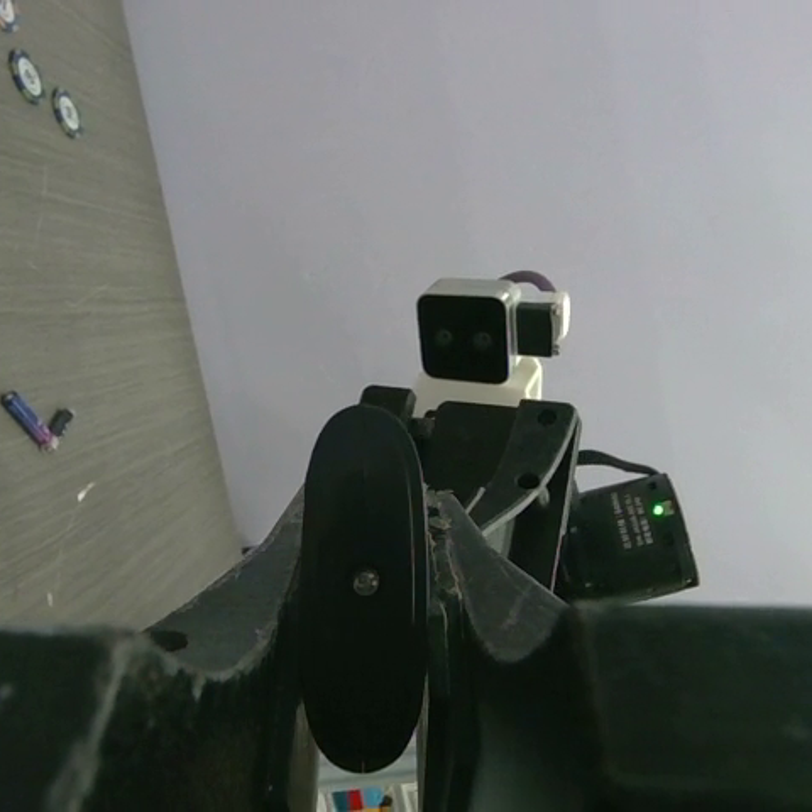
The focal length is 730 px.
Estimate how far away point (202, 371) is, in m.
0.842
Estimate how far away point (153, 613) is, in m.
0.606
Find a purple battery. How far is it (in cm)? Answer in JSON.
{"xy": [12, 401], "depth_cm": 46.4}
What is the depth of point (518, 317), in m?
0.313
